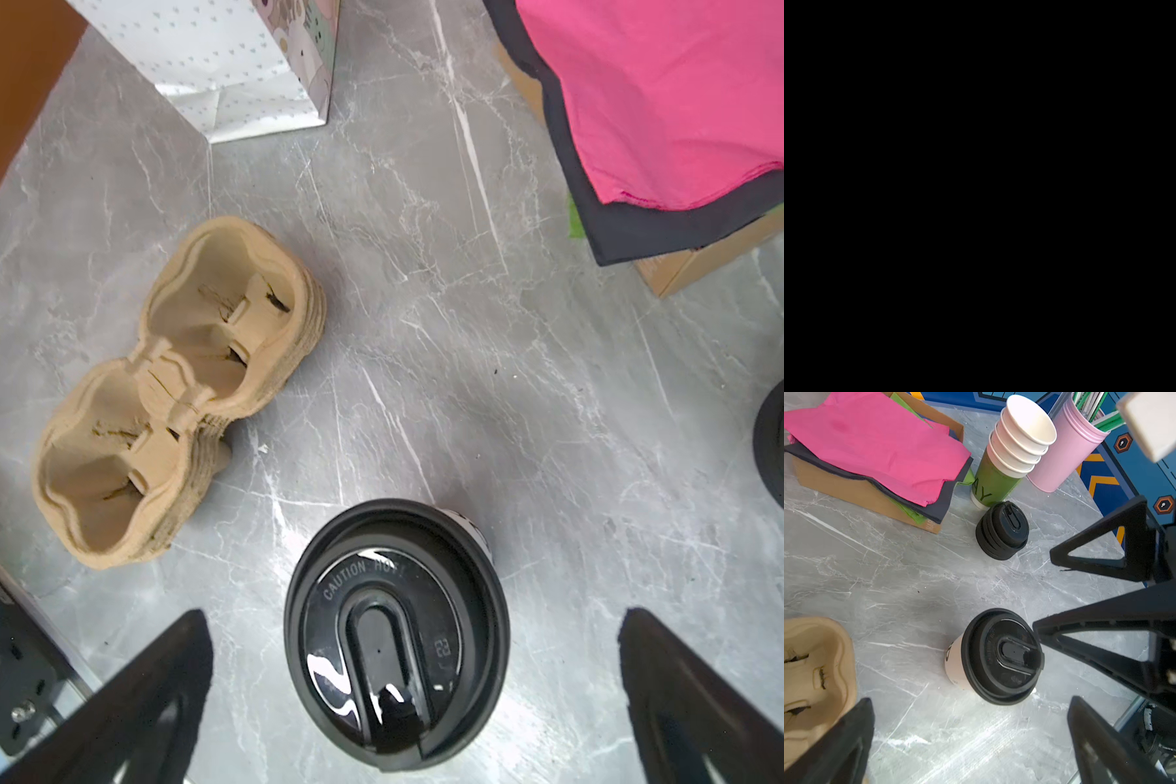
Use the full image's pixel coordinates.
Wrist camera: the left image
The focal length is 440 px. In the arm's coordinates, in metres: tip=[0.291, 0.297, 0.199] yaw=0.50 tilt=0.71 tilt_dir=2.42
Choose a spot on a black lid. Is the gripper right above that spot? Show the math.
Black lid: at (400, 638)
Where the gripper would land: (463, 566)
Error right in the image ≈ -0.022 m
Error up in the image ≈ -0.022 m
Image right, in the arm's axes = (cos(yaw), sin(yaw)) = (cos(0.50), sin(0.50)) = (0.878, 0.479)
Image up, in the arm's axes = (-sin(yaw), cos(yaw)) = (-0.479, 0.878)
Move = error right * image right + error up * image up = -0.022 * (0.878, 0.479) + (-0.022) * (-0.479, 0.878) = (-0.009, -0.030) m
Target = tip + move = (0.291, 0.297) + (-0.009, -0.030) = (0.282, 0.267) m
Distance to move = sqrt((-0.009)^2 + (-0.030)^2) = 0.031 m
Lined up (within 0.02 m)? 0.031 >= 0.02, so no
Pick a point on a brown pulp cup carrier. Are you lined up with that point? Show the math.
Brown pulp cup carrier: at (180, 400)
Where the gripper would land: (463, 566)
Error right in the image ≈ -0.178 m
Error up in the image ≈ 0.072 m
Image right, in the arm's axes = (cos(yaw), sin(yaw)) = (cos(0.50), sin(0.50)) = (0.878, 0.479)
Image up, in the arm's axes = (-sin(yaw), cos(yaw)) = (-0.479, 0.878)
Move = error right * image right + error up * image up = -0.178 * (0.878, 0.479) + 0.072 * (-0.479, 0.878) = (-0.191, -0.022) m
Target = tip + move = (0.291, 0.297) + (-0.191, -0.022) = (0.100, 0.275) m
Distance to move = sqrt((-0.191)^2 + (-0.022)^2) = 0.192 m
Lined up (within 0.02 m)? 0.192 >= 0.02, so no
